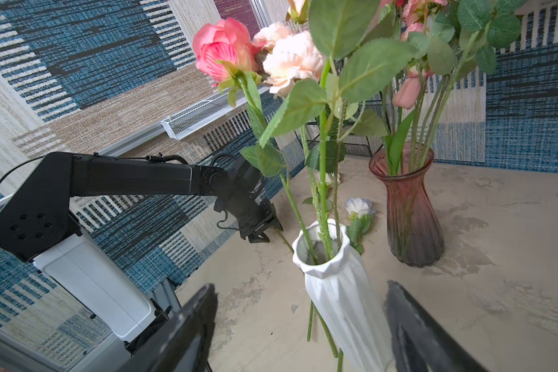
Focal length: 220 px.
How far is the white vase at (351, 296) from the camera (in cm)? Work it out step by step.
Actual size ≈ 7.2 cm
Opposite edges: (318, 312), (372, 287)
Apparent size = √((372 − 318)² + (312 − 287)²) = 60 px
Depth = focal length × actual size / apparent size = 220 × 7.2 / 60 = 26.4 cm
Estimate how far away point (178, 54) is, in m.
0.666
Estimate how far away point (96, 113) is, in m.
0.566
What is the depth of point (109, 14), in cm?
55.7
